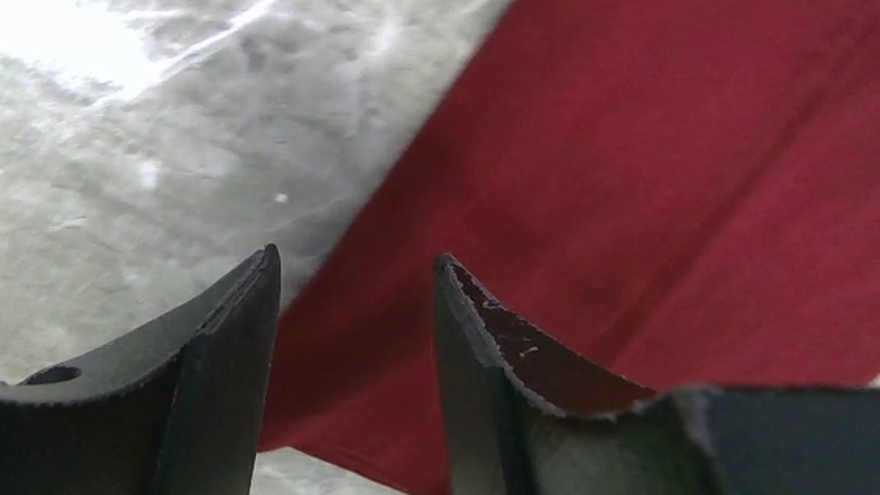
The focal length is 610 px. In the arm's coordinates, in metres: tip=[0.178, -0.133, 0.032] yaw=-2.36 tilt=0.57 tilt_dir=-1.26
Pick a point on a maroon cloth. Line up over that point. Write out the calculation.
Maroon cloth: pixel (649, 163)
Spot straight below the gripper: (333, 221)
Offset right in the image ≈ 0.098 m
Offset up in the image ≈ 0.012 m
Image right, in the arm's axes = (cos(yaw), sin(yaw)) = (cos(-2.36), sin(-2.36)) = (-0.710, -0.704)
Image up, in the arm's axes = (-sin(yaw), cos(yaw)) = (0.704, -0.710)
Move = offset right * image right + offset up * image up = 0.098 * (-0.710, -0.704) + 0.012 * (0.704, -0.710) = (-0.061, -0.078) m
Target = tip + move = (0.178, -0.133) + (-0.061, -0.078) = (0.117, -0.211) m
Distance to move = sqrt((-0.061)^2 + (-0.078)^2) = 0.099 m
Lined up before moving (within 0.02 m)? 0.099 >= 0.02, so no
